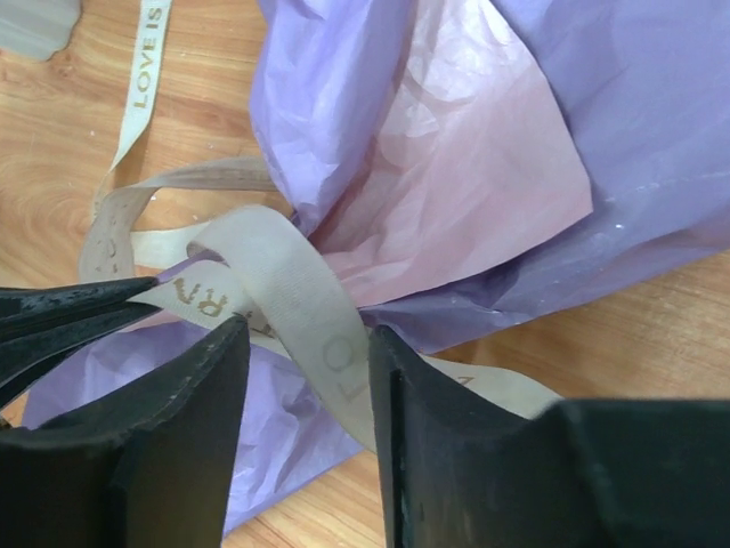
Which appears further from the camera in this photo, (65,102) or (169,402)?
(65,102)

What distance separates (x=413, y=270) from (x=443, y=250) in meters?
0.011

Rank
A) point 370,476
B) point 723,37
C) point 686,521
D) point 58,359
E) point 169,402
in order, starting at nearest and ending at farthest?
1. point 686,521
2. point 169,402
3. point 723,37
4. point 58,359
5. point 370,476

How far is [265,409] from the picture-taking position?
18.4 centimetres

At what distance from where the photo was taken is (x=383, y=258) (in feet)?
0.538

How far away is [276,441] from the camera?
179 millimetres

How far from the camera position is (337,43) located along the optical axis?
0.143 m

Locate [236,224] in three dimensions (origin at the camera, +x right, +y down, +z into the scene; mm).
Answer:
(-40, -16, 151)

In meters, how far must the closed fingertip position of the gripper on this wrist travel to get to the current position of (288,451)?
0.054

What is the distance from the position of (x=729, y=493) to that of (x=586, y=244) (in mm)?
94

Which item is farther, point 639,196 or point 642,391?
point 642,391

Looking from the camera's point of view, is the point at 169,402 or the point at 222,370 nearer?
the point at 169,402

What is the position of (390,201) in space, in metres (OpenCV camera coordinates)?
(0.009, -0.026, 0.174)

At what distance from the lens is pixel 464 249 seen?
5.35 inches

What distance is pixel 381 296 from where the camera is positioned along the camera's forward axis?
0.480 feet

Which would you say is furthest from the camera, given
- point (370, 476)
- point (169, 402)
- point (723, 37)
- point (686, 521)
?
point (370, 476)

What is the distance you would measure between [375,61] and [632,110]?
6.8 cm

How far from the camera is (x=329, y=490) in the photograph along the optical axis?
24.0 cm

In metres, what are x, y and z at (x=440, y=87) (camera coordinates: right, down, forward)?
(0.024, -0.059, 0.157)

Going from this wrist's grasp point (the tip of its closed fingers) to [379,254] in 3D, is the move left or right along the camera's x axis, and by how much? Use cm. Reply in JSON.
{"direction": "right", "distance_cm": 2.2}

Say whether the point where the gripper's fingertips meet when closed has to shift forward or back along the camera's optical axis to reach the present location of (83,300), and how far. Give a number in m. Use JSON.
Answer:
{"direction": "back", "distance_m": 0.019}

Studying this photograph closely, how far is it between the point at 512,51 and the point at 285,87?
2.67 inches

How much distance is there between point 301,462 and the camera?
0.585 feet

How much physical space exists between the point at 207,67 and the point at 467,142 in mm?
174

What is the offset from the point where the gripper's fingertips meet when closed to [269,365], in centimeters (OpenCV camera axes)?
(-1.6, 1.6, 2.4)

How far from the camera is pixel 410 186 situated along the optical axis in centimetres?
17.1

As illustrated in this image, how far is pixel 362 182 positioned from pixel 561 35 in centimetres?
7.5
